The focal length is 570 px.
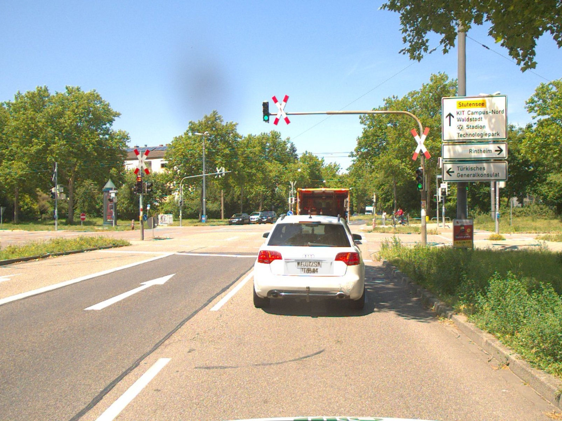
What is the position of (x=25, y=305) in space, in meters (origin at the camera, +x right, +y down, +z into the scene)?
(-4.08, 1.45, 9.30)

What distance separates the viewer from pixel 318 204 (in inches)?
1062

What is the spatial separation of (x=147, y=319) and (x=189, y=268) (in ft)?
23.2

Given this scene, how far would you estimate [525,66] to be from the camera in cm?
1040

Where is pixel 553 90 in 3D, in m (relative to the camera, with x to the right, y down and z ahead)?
(25.59, -10.75, 52.16)

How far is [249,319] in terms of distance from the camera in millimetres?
7949

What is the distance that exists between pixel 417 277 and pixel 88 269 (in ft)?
28.1

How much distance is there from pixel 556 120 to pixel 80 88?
54944 millimetres

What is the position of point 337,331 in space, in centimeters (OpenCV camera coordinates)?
(75, 153, 753)

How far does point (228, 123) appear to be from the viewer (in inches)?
2986

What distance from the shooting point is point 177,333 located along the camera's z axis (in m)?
7.12

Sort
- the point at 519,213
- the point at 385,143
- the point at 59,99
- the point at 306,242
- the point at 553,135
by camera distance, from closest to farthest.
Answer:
the point at 306,242 < the point at 553,135 < the point at 519,213 < the point at 59,99 < the point at 385,143

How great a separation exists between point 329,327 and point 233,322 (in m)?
1.33

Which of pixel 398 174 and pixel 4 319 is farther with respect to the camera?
pixel 398 174

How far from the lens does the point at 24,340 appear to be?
6725mm

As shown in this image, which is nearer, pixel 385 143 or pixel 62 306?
pixel 62 306

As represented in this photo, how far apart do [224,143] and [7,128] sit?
84.2 feet

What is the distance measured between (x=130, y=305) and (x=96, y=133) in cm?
6308

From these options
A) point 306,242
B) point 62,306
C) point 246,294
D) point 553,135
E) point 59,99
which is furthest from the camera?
point 59,99

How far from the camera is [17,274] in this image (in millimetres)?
13752

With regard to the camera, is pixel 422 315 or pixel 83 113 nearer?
pixel 422 315

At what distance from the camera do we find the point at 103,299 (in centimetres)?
976

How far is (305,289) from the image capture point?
7945 mm
